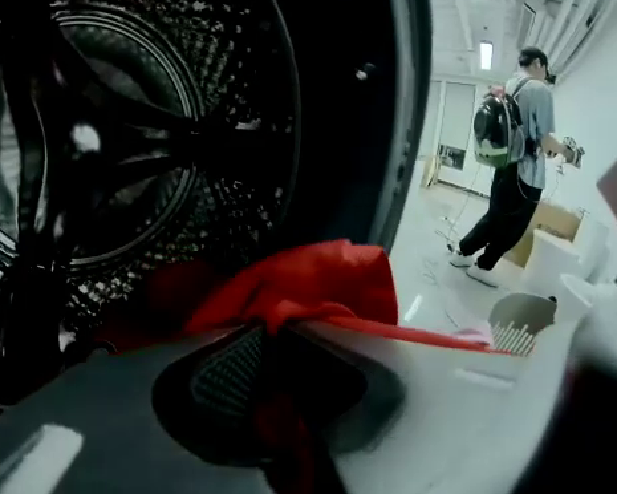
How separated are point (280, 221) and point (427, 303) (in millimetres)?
1229

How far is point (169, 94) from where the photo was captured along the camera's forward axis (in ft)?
0.976

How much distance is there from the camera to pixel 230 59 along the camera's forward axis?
0.226 meters

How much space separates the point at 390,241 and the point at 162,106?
0.504 metres

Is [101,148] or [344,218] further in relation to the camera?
[101,148]

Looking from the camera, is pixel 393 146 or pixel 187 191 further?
pixel 187 191

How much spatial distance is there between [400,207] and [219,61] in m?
0.376

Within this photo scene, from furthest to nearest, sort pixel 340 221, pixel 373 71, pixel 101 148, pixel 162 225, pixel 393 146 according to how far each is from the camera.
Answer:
pixel 162 225 > pixel 101 148 > pixel 340 221 > pixel 393 146 > pixel 373 71

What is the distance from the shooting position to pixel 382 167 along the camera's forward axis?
13.8 cm

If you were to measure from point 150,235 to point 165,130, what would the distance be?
0.815ft

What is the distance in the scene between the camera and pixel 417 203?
2.763 metres

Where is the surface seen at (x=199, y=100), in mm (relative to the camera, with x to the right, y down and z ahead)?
(-235, -329, 332)

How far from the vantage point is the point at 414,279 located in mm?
1304

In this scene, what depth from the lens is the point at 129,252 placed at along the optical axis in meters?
0.331

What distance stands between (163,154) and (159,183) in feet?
0.235

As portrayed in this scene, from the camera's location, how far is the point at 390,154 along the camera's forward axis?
0.134 m

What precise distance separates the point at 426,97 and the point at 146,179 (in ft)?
1.700

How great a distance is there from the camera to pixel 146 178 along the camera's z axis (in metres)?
0.341

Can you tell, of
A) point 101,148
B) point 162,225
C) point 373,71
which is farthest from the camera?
point 162,225

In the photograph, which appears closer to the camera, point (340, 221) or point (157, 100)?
point (340, 221)

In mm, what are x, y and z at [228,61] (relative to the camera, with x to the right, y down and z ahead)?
(-122, -308, 231)

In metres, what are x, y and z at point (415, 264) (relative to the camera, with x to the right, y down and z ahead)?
(0.806, 0.145, 1.460)

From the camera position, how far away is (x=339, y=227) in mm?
170
